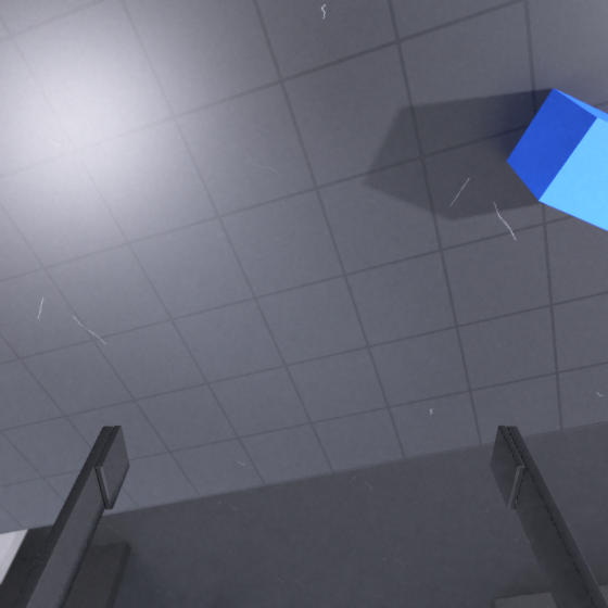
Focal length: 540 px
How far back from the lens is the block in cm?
22.5
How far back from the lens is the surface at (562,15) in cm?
23.9
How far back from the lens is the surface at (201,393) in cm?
37.6
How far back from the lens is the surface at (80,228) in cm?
30.6
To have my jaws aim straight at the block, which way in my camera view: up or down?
up
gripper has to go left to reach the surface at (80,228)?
yes
